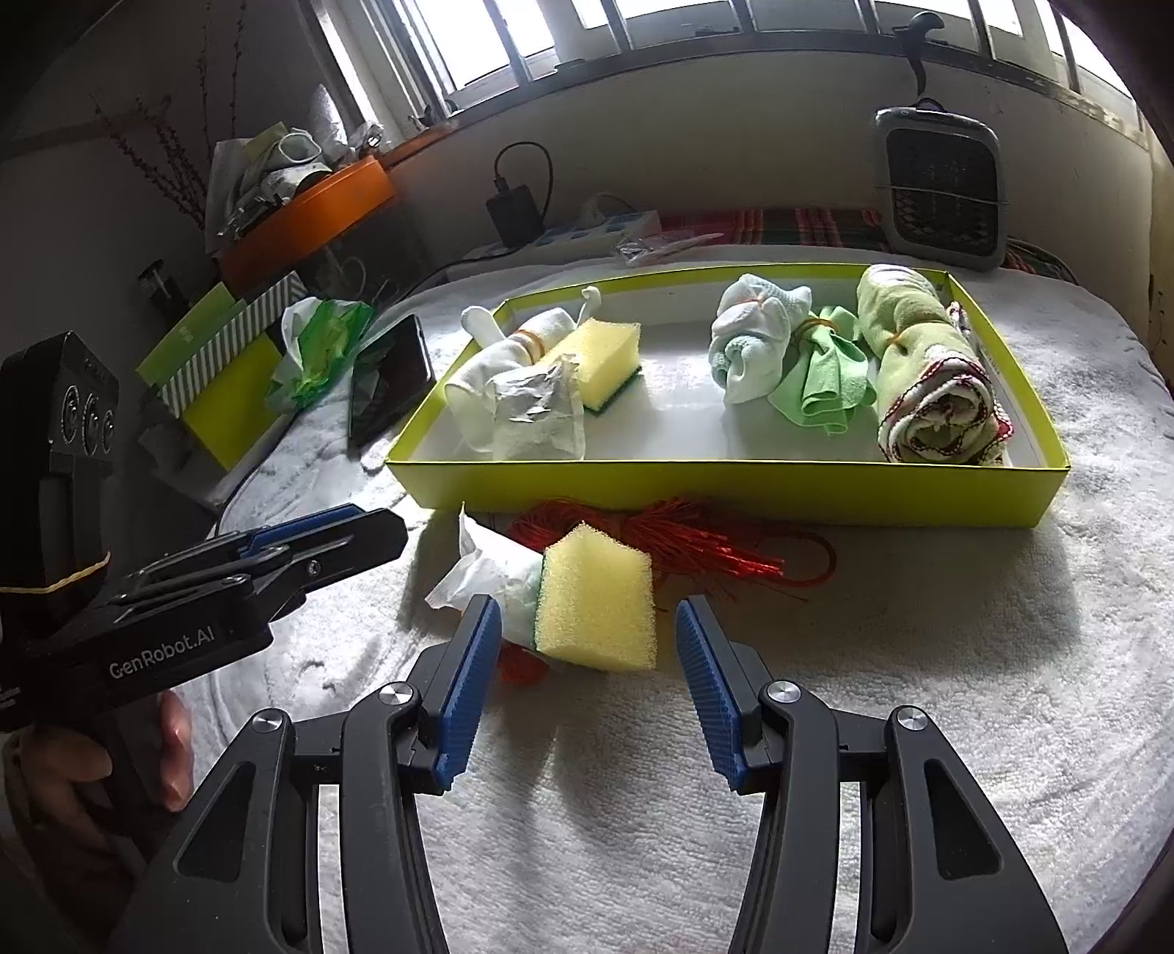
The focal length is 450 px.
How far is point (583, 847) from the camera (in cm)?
10.2
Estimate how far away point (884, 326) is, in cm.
15.2
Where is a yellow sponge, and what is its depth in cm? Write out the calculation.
Pixel: (596, 617)
Endpoints: (592, 668), (606, 534)
Size in pixels = sqrt((606 - 592)^2 + (668 - 534)^2) = 135 px
Actual size ≈ 3.7 cm
Depth = focal length * actual size / size in pixels = 450 * 3.7 / 135 = 12.3 cm
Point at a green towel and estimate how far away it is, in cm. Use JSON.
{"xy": [825, 385], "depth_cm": 15.3}
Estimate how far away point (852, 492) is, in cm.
12.4
